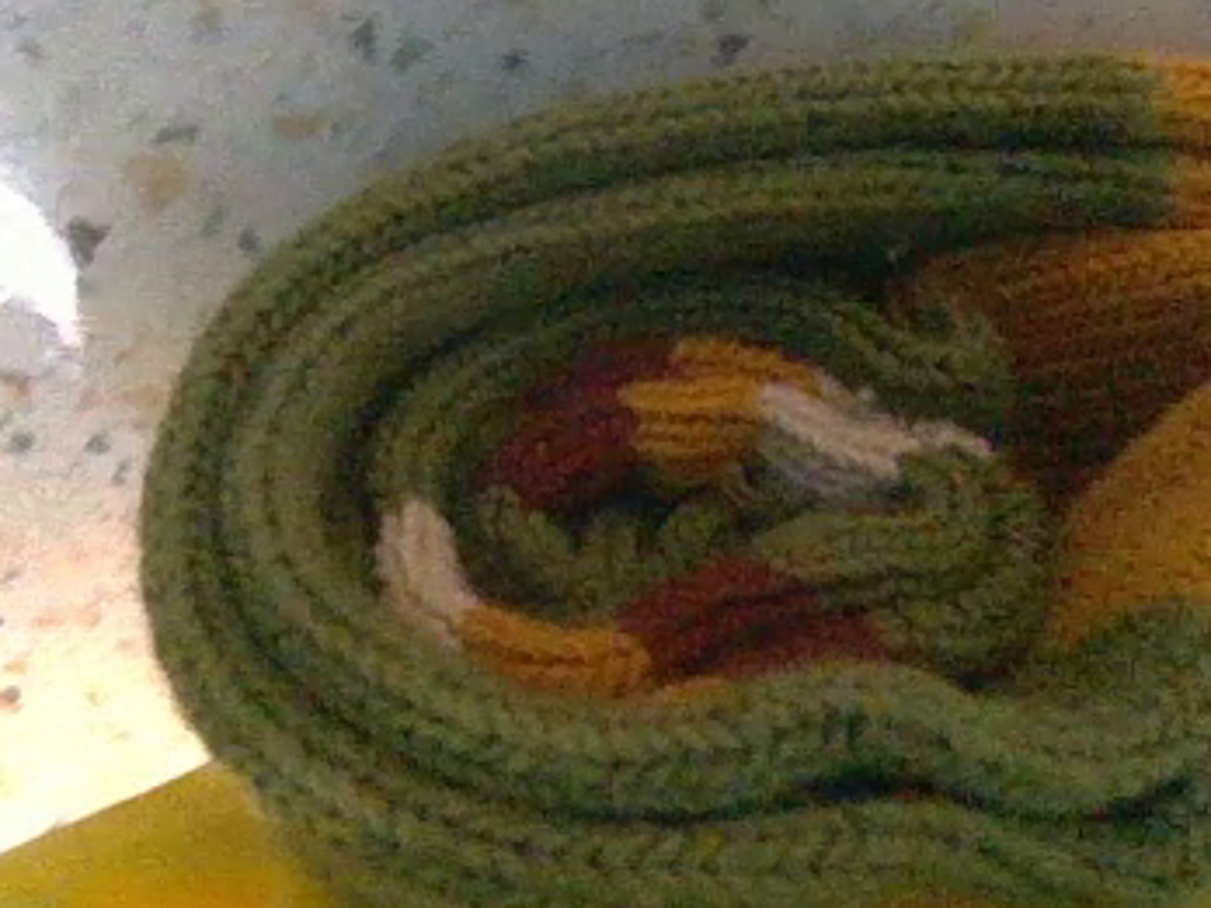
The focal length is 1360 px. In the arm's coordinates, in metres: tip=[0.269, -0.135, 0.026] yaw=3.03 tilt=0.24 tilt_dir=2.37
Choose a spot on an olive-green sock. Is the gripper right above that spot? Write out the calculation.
Olive-green sock: pixel (836, 474)
Going straight down, the gripper lands at: (526, 569)
Offset right in the picture: about 0.016 m
Offset up in the picture: about 0.027 m
Picture right, in the arm's axes = (cos(yaw), sin(yaw)) = (cos(3.03), sin(3.03)) = (-0.994, 0.111)
Picture up, in the arm's axes = (-sin(yaw), cos(yaw)) = (-0.111, -0.994)
Move = offset right * picture right + offset up * picture up = 0.016 * (-0.994, 0.111) + 0.027 * (-0.111, -0.994) = (-0.019, -0.025) m
Goal = tip + move = (0.269, -0.135) + (-0.019, -0.025) = (0.250, -0.160) m
Distance to move = sqrt((-0.019)^2 + (-0.025)^2) = 0.031 m
Lined up (within 0.02 m)? 0.031 >= 0.02, so no
